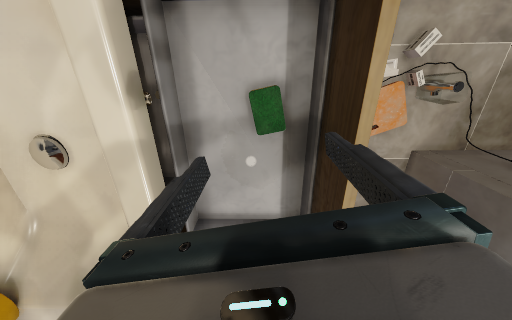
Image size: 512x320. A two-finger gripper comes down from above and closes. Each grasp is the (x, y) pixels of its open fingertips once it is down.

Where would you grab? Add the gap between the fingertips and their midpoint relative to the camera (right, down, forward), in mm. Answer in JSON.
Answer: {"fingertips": [[248, 114], [287, 105]], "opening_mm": 86, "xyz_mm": [26, -111, 424]}

